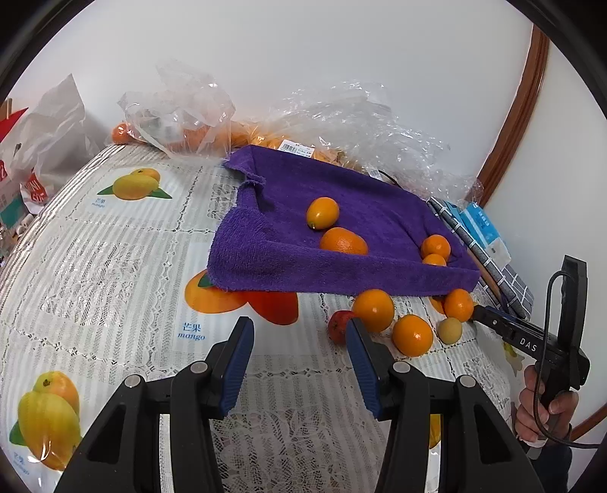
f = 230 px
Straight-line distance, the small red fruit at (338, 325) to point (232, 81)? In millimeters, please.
452 mm

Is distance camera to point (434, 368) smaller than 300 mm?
yes

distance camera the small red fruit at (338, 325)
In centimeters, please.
15 cm

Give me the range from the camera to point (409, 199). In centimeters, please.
39 cm

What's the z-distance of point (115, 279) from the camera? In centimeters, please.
13 cm

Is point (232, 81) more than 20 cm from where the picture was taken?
yes

